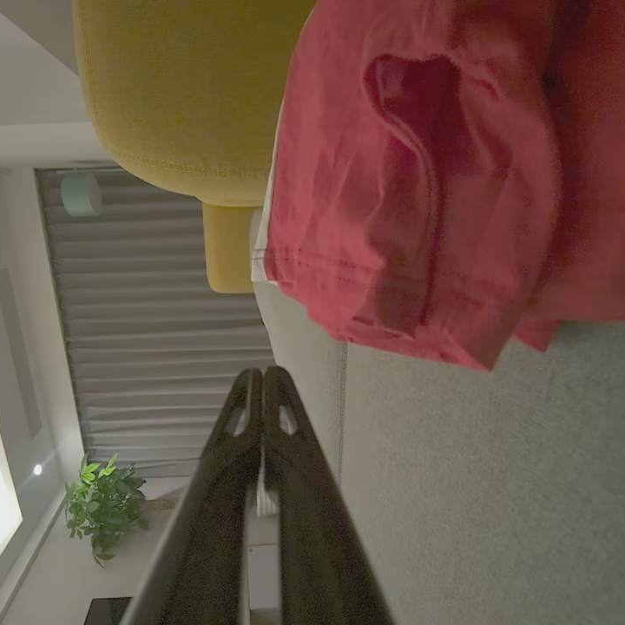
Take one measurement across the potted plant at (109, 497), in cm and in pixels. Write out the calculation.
True size ≈ 72.6 cm
Edge pixels: (69, 535), (135, 474)
Apparent size = √((135 − 69)² + (535 − 474)²) = 90 px
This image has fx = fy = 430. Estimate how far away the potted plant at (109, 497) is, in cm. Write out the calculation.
Depth = focal length × true size ÷ apparent size = 430 × 72.6 ÷ 90 = 346.9 cm
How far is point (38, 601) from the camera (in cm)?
316.0
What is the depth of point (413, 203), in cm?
12.1
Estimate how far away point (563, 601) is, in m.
0.15
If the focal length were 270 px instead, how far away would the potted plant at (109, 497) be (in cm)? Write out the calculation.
Depth = focal length × true size ÷ apparent size = 270 × 72.6 ÷ 90 = 217.8 cm
